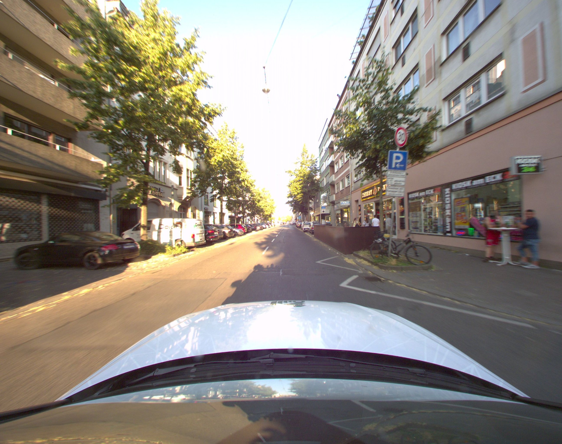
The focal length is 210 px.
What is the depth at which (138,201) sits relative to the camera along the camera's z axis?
33.3 feet

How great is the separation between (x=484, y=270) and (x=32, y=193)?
1814 centimetres

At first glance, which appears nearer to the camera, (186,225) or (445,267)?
(445,267)

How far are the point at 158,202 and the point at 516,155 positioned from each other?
2381 cm

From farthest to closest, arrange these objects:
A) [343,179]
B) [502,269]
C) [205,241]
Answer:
[343,179], [205,241], [502,269]

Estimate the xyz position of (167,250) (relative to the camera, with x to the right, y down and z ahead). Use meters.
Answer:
(-5.79, 1.45, 10.37)

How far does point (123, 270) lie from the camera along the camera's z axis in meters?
7.31

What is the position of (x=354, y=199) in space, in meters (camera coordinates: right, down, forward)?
(7.16, -2.21, 21.67)

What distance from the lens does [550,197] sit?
5601 mm

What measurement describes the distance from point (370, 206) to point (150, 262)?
56.3ft

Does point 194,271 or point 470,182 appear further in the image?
point 470,182

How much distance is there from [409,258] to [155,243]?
11253mm

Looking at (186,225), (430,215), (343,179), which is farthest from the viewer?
(343,179)

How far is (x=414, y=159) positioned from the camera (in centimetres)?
742

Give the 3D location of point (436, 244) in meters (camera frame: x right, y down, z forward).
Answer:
(7.16, 1.10, 9.96)

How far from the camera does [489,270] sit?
5669 millimetres

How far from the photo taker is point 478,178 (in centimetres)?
763

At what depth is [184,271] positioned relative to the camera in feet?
23.0

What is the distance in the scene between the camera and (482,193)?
499 inches

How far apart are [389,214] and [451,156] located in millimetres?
7077

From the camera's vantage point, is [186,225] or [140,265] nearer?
[140,265]

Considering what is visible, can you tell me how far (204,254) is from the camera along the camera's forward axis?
10724 mm

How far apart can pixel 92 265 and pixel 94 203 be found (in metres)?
8.36
